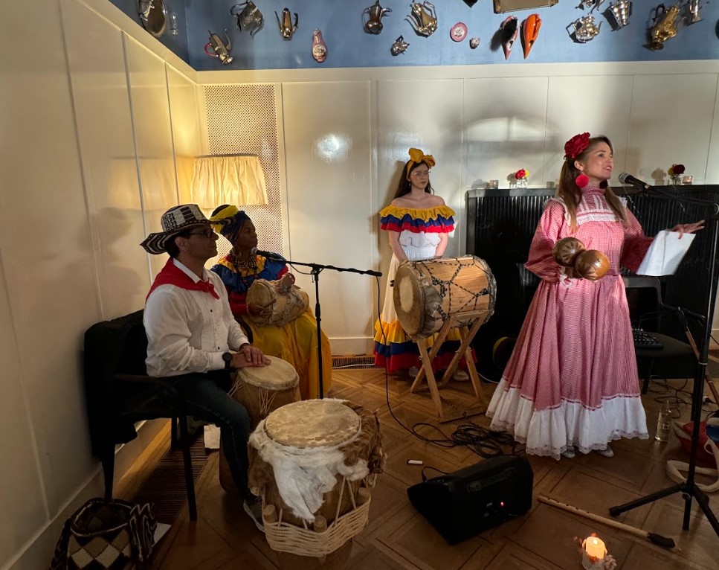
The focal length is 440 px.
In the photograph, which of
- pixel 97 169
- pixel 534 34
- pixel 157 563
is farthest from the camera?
pixel 534 34

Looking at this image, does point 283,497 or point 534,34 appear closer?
point 283,497

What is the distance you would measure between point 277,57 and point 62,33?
6.14ft

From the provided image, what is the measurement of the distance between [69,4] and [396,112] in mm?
2223

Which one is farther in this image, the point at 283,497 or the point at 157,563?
the point at 157,563

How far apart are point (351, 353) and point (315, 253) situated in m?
0.94

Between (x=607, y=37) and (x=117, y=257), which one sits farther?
(x=607, y=37)

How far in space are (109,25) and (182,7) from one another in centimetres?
139

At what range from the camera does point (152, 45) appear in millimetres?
2613

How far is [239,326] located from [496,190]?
221 cm

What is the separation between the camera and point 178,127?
2.99 metres

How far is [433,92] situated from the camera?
11.2 feet

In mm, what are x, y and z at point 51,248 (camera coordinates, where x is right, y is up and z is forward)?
(-1185, 142, 1675)

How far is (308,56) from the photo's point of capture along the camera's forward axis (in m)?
3.40

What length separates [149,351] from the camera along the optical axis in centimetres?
184

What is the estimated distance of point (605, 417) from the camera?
7.09ft

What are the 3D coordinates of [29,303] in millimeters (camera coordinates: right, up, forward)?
(-1177, -68, 1551)

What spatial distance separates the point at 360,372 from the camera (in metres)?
3.46

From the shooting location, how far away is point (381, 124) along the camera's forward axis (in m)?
3.46

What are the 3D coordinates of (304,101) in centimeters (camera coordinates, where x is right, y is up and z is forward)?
(-43, 144, 343)

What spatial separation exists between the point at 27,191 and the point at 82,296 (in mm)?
491

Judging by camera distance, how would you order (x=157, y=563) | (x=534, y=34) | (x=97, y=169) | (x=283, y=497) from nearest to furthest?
(x=283, y=497) < (x=157, y=563) < (x=97, y=169) < (x=534, y=34)

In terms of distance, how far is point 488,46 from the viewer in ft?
11.1
